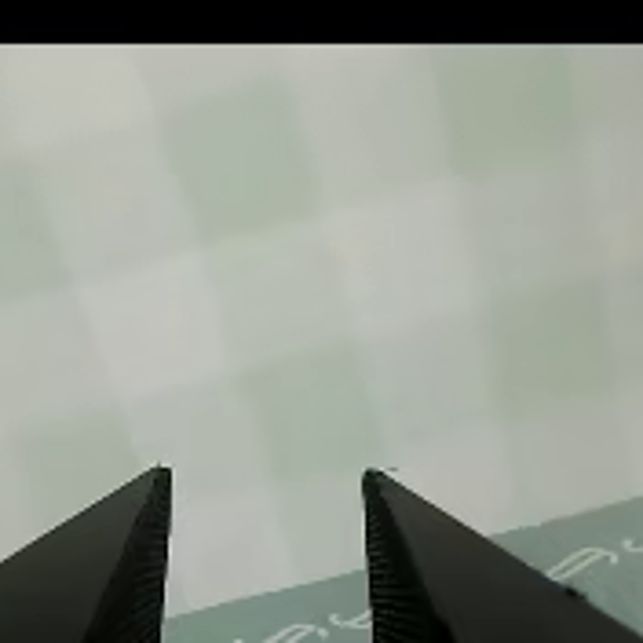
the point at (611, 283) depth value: 0.277 m
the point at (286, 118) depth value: 0.251 m
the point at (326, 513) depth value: 0.291 m
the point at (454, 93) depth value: 0.253 m
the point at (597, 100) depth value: 0.258 m
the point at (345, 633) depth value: 0.304 m
